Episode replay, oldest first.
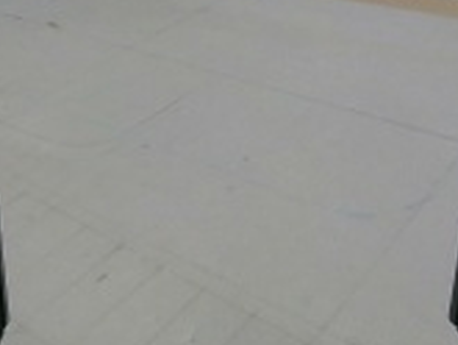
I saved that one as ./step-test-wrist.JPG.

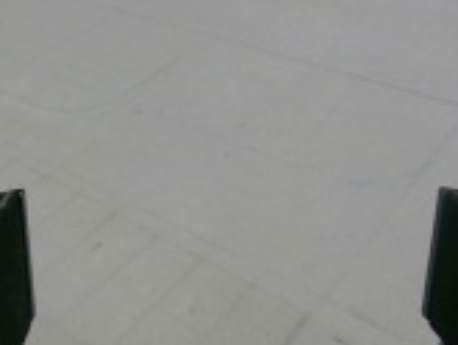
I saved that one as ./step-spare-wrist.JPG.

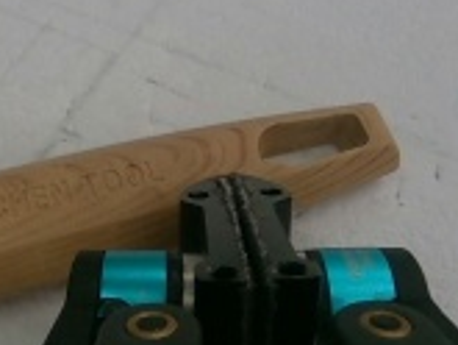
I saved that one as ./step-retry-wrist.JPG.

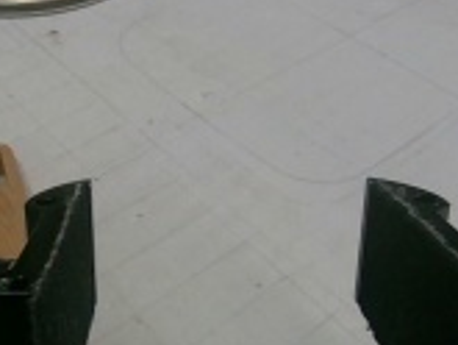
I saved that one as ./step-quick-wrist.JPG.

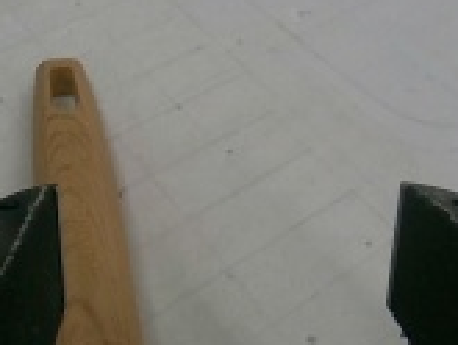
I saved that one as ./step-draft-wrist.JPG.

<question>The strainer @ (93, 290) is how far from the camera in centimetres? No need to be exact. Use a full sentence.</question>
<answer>From the look of it, the strainer @ (93, 290) is 14 cm from the camera.</answer>
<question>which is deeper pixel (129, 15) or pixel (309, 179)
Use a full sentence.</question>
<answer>Between pixel (129, 15) and pixel (309, 179), the object deeper in the scene is pixel (129, 15).</answer>
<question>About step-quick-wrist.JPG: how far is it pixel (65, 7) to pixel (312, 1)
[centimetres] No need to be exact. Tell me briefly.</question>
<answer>Straight-line distance, pixel (65, 7) to pixel (312, 1): 13 cm.</answer>
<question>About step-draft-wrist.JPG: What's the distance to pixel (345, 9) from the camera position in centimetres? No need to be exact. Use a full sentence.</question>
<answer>Measured from the camera, pixel (345, 9) is 24 cm away.</answer>
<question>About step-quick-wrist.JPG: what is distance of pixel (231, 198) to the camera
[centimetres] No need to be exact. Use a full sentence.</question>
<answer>The depth of pixel (231, 198) is 23 cm.</answer>
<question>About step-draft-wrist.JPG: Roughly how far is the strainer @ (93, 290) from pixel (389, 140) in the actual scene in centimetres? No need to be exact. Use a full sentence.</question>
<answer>Going straight from the strainer @ (93, 290) to pixel (389, 140) covers 11 cm.</answer>
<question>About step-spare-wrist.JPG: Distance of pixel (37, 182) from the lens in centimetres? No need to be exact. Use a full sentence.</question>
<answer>Along the camera's viewing axis, pixel (37, 182) is 23 cm out.</answer>
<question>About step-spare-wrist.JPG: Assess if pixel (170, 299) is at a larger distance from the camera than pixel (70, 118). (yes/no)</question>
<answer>no</answer>
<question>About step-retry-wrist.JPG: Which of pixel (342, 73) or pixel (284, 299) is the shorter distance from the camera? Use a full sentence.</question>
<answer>Weighing pixel (342, 73) against pixel (284, 299) for camera distance, the nearer is pixel (284, 299).</answer>
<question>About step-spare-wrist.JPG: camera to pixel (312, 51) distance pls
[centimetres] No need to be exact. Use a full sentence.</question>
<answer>The distance between the lens and pixel (312, 51) is 30 cm.</answer>
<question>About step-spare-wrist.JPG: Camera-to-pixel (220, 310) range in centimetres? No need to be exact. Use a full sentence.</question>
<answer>The camera's distance to pixel (220, 310) comes out to 18 cm.</answer>
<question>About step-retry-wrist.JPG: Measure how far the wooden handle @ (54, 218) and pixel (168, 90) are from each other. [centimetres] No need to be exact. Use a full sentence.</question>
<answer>The distance from the wooden handle @ (54, 218) to pixel (168, 90) is 5 cm.</answer>
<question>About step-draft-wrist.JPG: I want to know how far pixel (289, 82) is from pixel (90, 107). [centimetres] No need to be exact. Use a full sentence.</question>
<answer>The Euclidean distance from pixel (289, 82) to pixel (90, 107) measures 7 cm.</answer>
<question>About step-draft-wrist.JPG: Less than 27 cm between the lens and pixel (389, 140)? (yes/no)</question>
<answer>yes</answer>
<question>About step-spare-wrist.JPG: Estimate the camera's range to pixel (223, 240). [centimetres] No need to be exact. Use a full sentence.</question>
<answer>The distance between the lens and pixel (223, 240) is 20 cm.</answer>
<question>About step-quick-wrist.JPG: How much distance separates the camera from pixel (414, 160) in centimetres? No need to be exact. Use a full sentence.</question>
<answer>From the lens, pixel (414, 160) is about 25 cm away.</answer>
